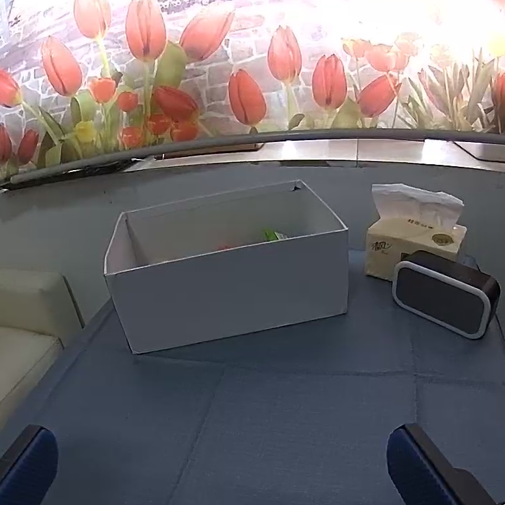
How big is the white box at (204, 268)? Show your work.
Actual size ≈ 28.0 cm
Edges: (108, 287), (347, 241)
Apparent size = √((347 - 108)² + (287 - 241)²) = 243 px
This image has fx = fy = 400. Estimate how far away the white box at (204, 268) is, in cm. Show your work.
Distance = focal length × actual size / apparent size = 400 × 28.0 / 243 = 46.1 cm
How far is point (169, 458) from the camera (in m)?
0.367
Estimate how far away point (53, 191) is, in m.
0.890
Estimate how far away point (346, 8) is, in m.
0.473
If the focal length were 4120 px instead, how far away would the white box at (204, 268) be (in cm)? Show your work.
Distance = focal length × actual size / apparent size = 4120 × 28.0 / 243 = 474.7 cm
